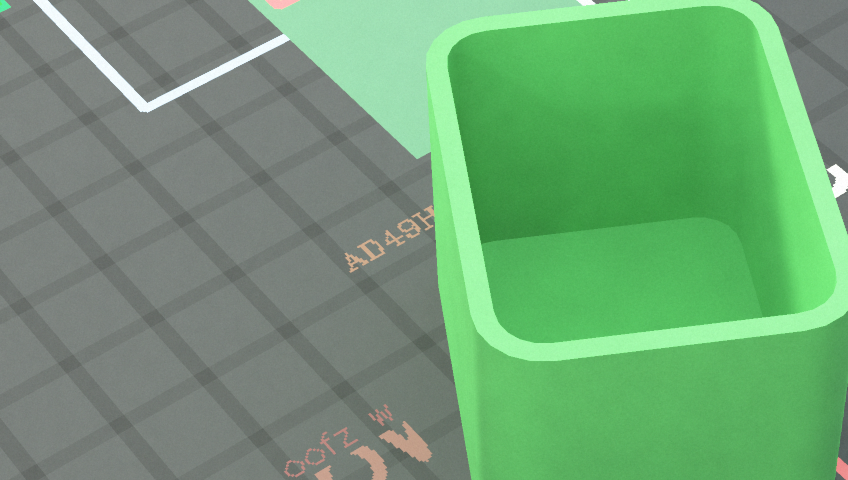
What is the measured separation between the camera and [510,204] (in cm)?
64.2

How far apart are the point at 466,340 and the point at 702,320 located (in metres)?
0.096

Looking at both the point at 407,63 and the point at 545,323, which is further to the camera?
the point at 407,63

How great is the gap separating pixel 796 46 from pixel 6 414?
25.2 cm

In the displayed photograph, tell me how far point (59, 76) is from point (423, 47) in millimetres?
107

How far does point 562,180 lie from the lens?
0.638m

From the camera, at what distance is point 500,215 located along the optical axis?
2.115ft

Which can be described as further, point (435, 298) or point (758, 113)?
point (435, 298)

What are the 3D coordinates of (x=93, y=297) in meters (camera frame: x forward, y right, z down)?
(0.648, -0.089, 0.015)

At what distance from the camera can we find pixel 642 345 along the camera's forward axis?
1.721ft

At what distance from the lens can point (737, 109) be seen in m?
0.620

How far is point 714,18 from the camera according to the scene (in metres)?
0.602

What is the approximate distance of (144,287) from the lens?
2.131 feet

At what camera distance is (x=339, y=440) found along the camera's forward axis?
611 millimetres

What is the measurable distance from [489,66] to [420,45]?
10.8cm

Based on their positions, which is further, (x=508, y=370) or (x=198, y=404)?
(x=198, y=404)

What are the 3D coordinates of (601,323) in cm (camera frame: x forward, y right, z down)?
(63.0, 4.6, 2.2)
